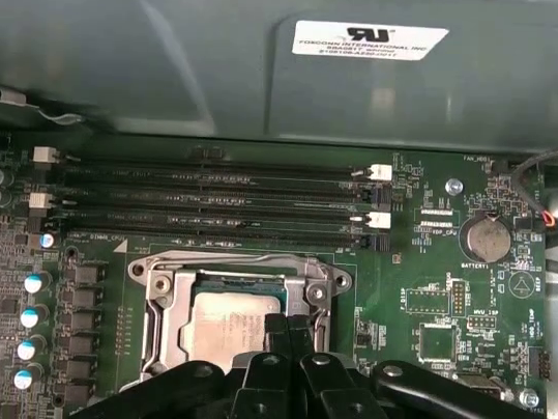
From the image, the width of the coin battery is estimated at 2.0 cm.
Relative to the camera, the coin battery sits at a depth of 18.6 cm.
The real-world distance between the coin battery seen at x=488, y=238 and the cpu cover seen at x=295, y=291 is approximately 9.1 cm.
